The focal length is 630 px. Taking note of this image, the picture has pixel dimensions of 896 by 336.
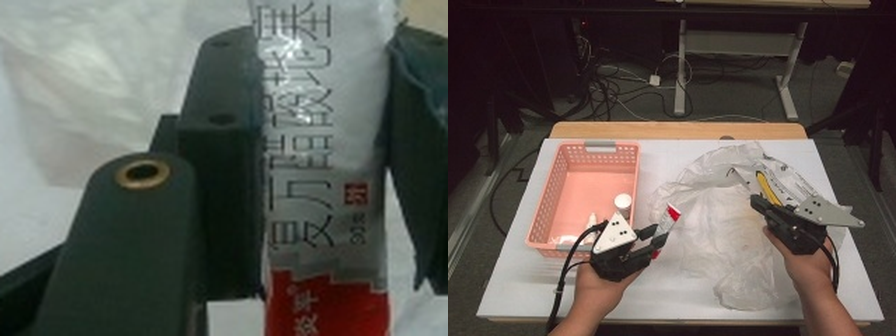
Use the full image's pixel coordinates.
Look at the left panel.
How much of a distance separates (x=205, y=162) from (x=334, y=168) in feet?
0.094

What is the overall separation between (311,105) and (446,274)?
33 millimetres

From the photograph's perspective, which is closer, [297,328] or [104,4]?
[297,328]

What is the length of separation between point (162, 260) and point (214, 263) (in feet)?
0.073

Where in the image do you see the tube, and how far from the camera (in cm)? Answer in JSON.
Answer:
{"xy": [328, 35], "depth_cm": 8.9}

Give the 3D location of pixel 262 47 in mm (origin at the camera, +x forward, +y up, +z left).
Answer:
(91, 18, -6)

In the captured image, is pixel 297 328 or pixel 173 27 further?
pixel 173 27

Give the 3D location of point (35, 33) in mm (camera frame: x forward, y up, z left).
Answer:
(321, 69, 94)

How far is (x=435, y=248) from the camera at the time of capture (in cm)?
7.6

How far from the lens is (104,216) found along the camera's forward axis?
0.231ft

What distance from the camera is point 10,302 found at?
0.072 m

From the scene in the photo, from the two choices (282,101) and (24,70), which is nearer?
(282,101)

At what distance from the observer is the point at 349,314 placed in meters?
0.100

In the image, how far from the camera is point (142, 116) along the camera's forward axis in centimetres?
28.4

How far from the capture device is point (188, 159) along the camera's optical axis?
0.079m

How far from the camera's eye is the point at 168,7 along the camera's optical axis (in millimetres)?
328

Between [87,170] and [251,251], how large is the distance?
0.192 metres

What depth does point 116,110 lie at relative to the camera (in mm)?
287
